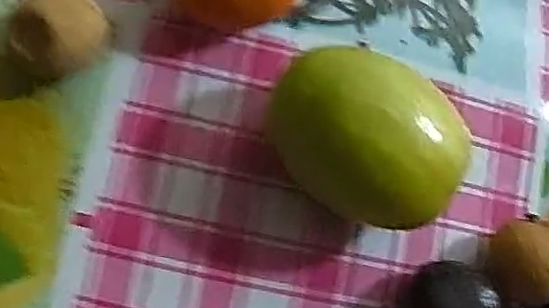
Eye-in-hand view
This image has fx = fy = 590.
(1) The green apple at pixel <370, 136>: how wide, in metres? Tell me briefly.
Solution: Measured across, the green apple at pixel <370, 136> comes to 0.048m.
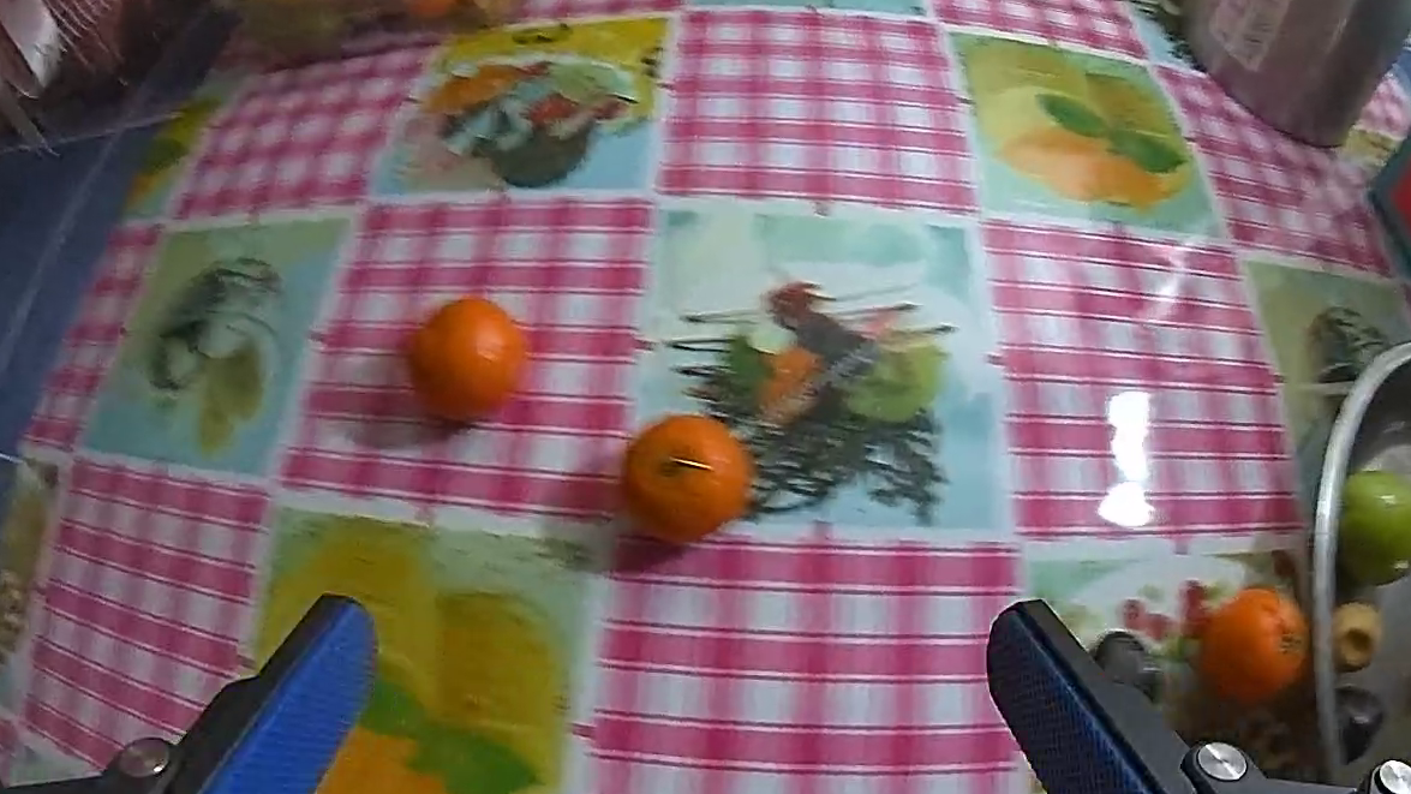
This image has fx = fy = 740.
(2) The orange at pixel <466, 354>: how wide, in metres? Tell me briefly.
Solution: Measured across, the orange at pixel <466, 354> comes to 0.039m.
